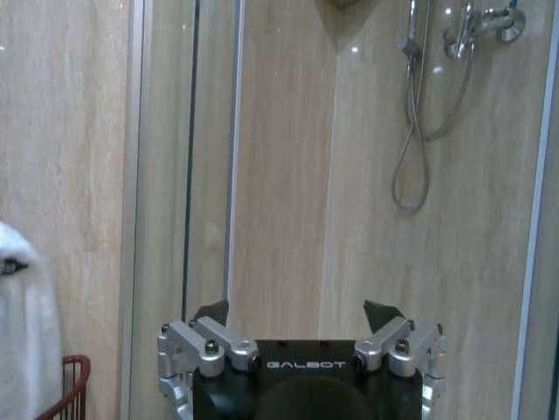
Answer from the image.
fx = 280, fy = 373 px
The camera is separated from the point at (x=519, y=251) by 0.803 m.
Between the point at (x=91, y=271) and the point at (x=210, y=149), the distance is 0.505 m.
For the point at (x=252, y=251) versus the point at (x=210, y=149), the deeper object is the point at (x=252, y=251).
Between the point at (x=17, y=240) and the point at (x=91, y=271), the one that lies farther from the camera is the point at (x=91, y=271).
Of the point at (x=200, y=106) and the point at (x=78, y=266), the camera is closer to the point at (x=200, y=106).
